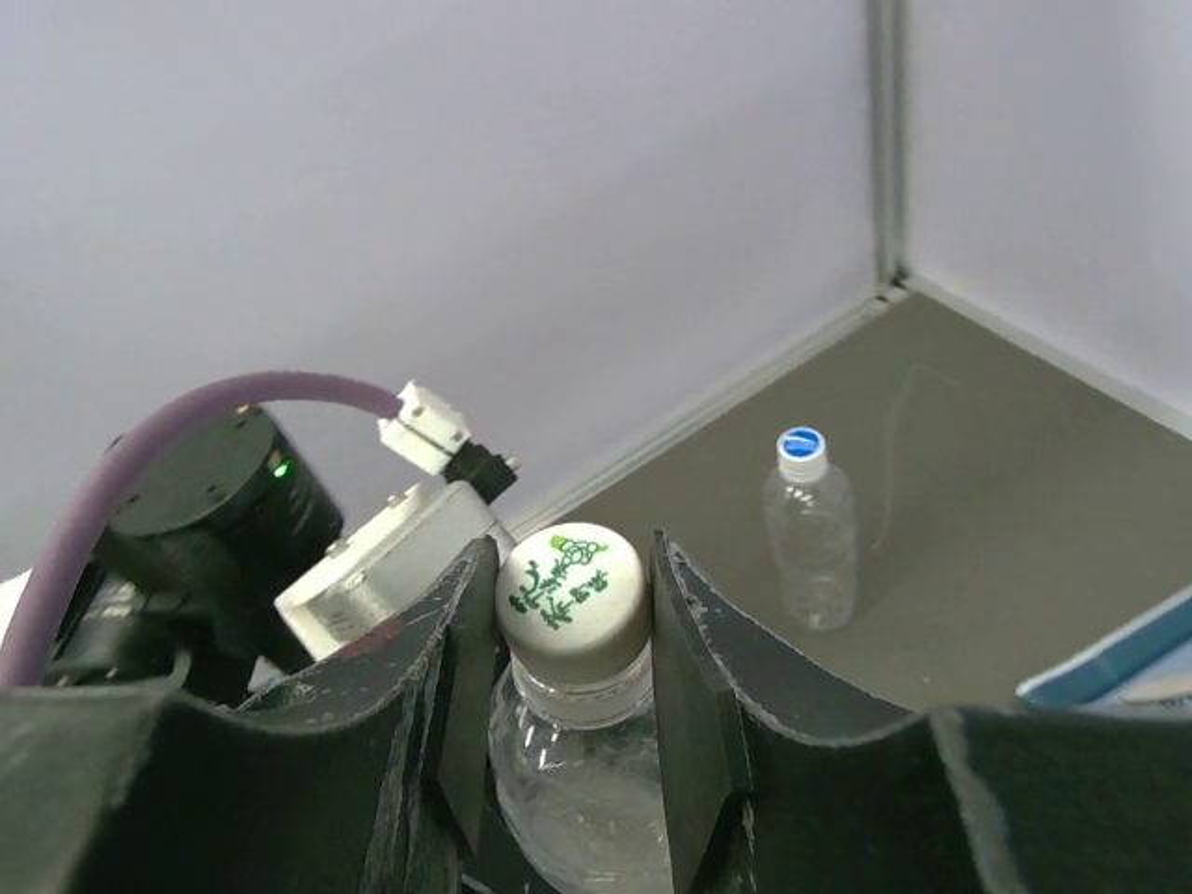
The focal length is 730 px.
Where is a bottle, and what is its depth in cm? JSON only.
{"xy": [809, 501], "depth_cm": 50.3}
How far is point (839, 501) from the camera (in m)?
0.511
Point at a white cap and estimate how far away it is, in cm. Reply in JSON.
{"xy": [801, 446], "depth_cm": 47.9}
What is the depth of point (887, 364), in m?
0.793
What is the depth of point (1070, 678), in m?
0.531
